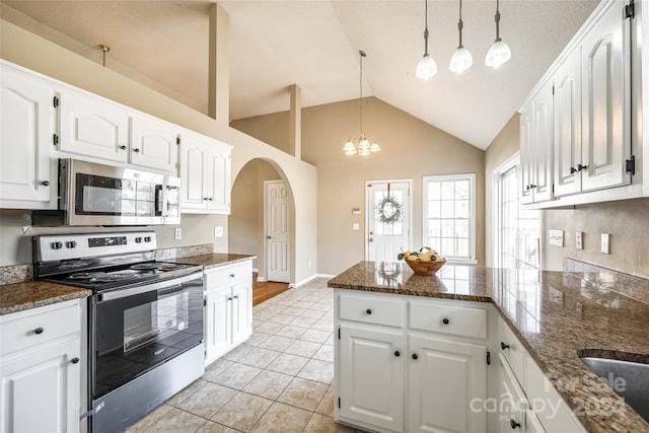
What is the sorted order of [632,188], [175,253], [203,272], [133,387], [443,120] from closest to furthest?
[632,188], [133,387], [203,272], [175,253], [443,120]

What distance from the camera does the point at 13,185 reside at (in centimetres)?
146

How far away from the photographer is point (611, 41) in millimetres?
1067

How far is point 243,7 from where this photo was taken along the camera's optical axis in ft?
10.2

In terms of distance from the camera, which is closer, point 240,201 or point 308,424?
point 308,424

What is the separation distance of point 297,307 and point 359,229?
2.28 m

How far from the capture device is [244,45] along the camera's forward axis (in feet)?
12.5

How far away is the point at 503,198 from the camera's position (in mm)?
4016

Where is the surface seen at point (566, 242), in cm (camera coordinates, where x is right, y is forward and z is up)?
(182, 206, -20)

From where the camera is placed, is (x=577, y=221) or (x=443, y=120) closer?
(x=577, y=221)

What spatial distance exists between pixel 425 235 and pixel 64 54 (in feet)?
17.2

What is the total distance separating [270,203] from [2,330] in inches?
185

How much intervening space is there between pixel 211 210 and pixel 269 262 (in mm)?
3160

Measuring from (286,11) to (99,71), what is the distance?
2112mm

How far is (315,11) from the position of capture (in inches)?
127

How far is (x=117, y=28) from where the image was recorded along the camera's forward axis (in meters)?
3.27

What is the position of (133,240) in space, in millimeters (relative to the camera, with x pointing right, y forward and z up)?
(-1588, 2279, -202)

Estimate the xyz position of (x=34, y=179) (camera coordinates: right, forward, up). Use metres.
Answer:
(-1.62, 1.54, 0.20)

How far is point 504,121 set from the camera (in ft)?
10.8

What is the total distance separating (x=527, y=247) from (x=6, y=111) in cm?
426

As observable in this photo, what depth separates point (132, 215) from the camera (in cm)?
199

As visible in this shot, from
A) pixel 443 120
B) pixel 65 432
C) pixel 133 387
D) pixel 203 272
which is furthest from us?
pixel 443 120

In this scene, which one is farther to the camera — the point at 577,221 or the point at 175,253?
the point at 175,253
